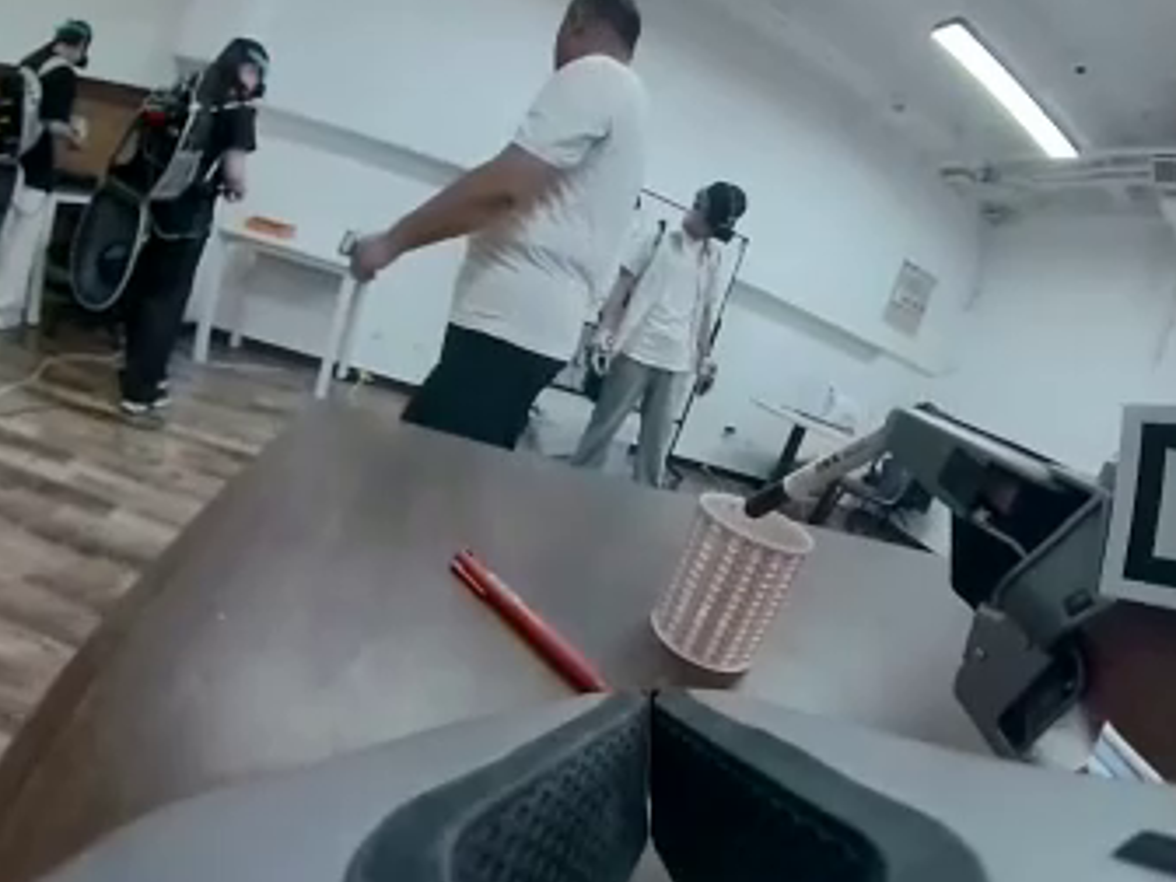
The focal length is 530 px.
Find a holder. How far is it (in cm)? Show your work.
Location: (733, 593)
Endpoints: (680, 561), (777, 610)
Apparent size = sqrt((777 - 680)^2 + (610 - 561)^2) = 109 px
Real size ≈ 7.1 cm
Depth = focal length * real size / apparent size = 530 * 7.1 / 109 = 34.5 cm
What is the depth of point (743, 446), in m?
4.079
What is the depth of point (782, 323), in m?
3.841
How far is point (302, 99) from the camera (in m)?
2.462
